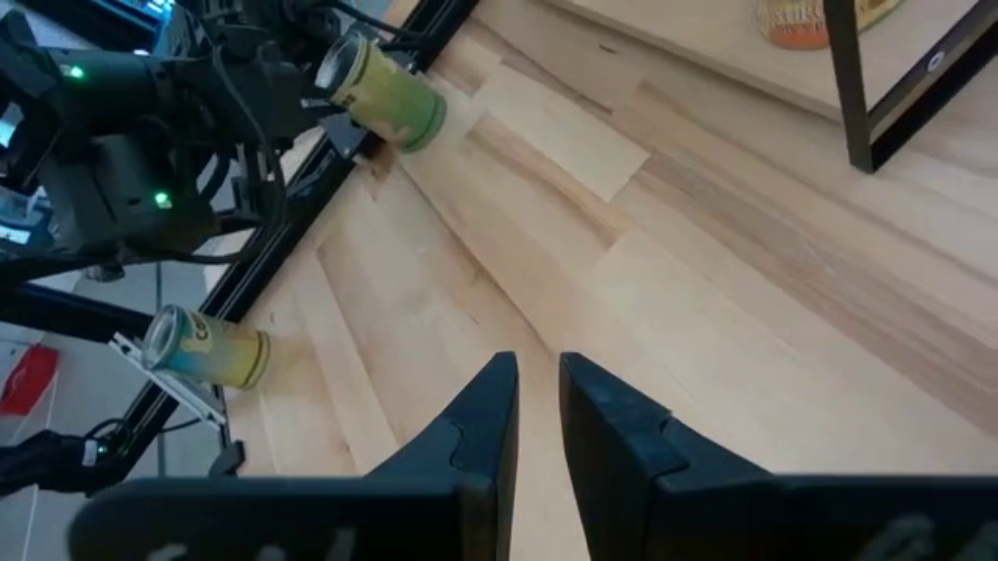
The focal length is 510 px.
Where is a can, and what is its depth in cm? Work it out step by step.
Position in the image: (195, 345)
Edges: (197, 378), (215, 320)
Span in the image = sqrt((215 - 197)^2 + (378 - 320)^2) = 61 px
Real span: about 6.0 cm
Depth = focal length * real span / span in the image = 510 * 6.0 / 61 = 50.2 cm
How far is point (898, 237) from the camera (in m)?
0.231
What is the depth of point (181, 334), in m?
0.479
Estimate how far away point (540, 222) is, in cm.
36.9
